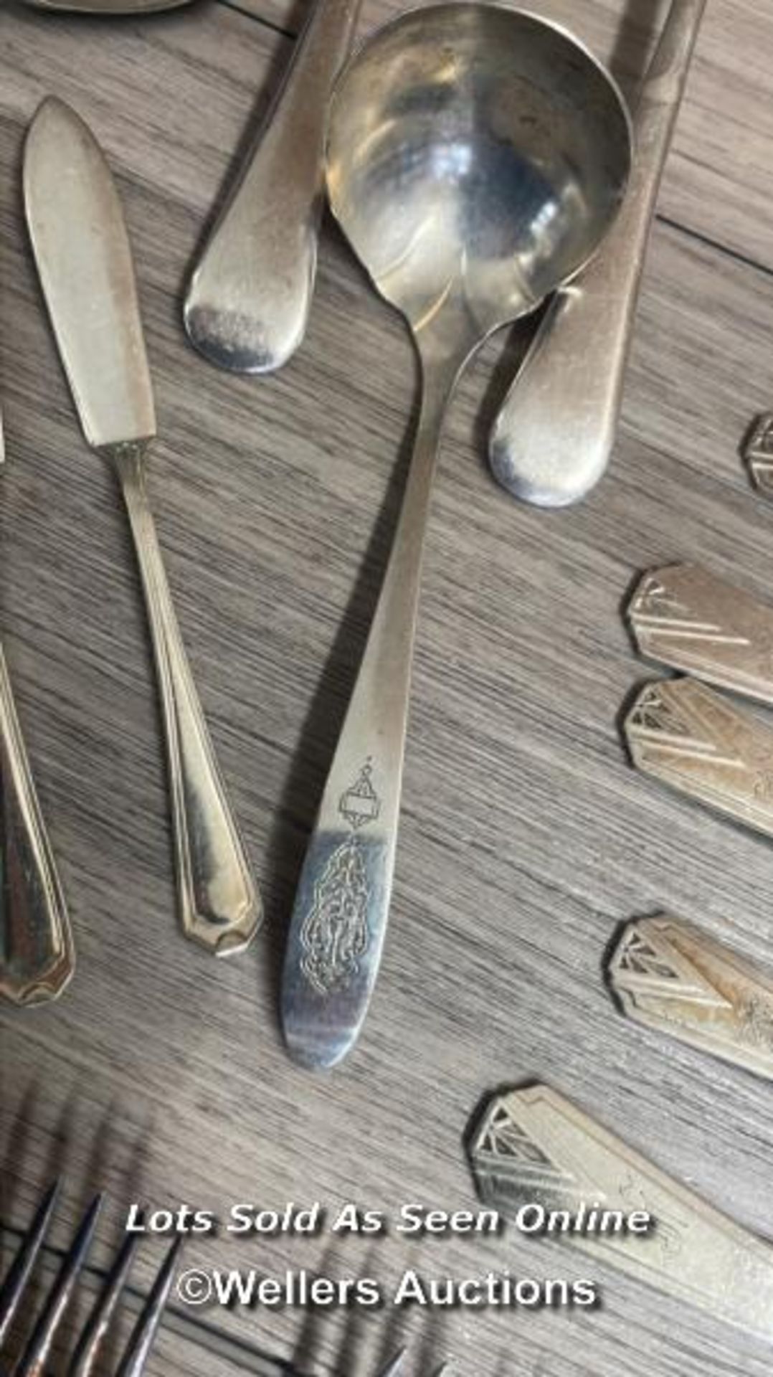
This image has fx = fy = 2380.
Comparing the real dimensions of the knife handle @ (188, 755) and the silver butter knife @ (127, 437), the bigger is the silver butter knife.
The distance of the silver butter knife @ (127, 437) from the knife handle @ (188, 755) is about 2.4 inches.
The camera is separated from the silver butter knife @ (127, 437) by 16.5 inches.
